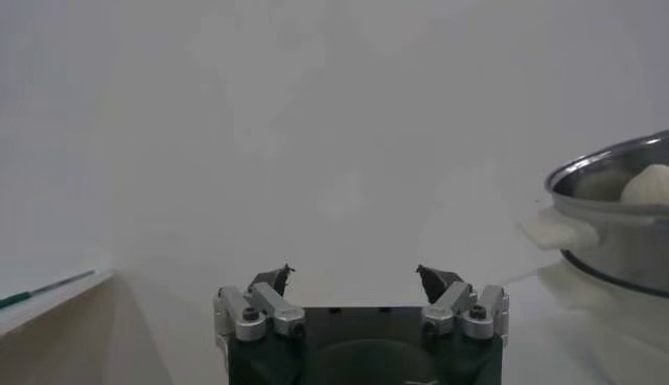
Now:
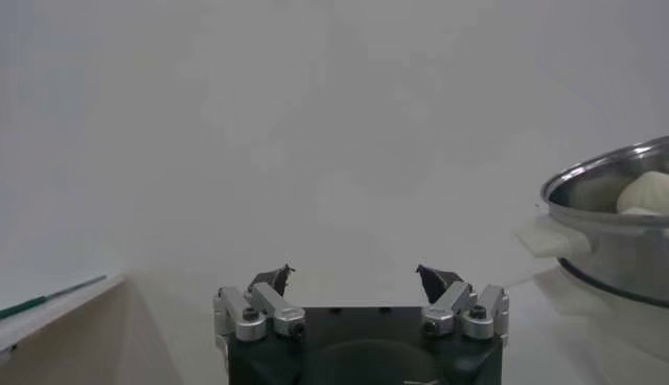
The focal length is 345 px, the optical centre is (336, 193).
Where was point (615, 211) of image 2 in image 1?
[622, 202]
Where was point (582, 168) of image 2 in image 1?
[587, 161]
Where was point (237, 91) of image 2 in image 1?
[232, 81]
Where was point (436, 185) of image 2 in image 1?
[435, 180]
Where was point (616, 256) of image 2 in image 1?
[625, 248]
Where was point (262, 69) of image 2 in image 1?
[258, 59]
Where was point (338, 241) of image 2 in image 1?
[334, 236]
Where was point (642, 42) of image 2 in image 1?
[643, 37]
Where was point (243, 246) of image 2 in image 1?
[236, 241]
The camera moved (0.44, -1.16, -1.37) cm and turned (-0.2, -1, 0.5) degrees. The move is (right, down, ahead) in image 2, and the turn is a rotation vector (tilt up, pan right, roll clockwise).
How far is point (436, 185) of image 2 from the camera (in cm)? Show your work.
Same point in image 1: (435, 180)
Lens distortion: small
Without the rotation = (435, 180) rotated by (0.2, 1, -0.5) degrees = (441, 178)
Disparity in y = 178 − 185 = -7 px, too small to triangulate
Depth by eye ≈ 60.3 cm
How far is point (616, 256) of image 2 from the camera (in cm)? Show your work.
Same point in image 1: (625, 248)
Lens distortion: small
Without the rotation = (625, 248) rotated by (0.2, 1, -0.5) degrees = (636, 245)
Disparity in x = 636 − 616 = 20 px
Pixels from centre = 636 − 336 = 300 px
Depth = (focal length × move right − pixels from centre × move ahead) ÷ disparity = (345 × 0.44 − 300 × (-1.37)) ÷ 20 = (151.8 − (-411)) ÷ 20 = 562.8 ÷ 20 = 28.1 cm
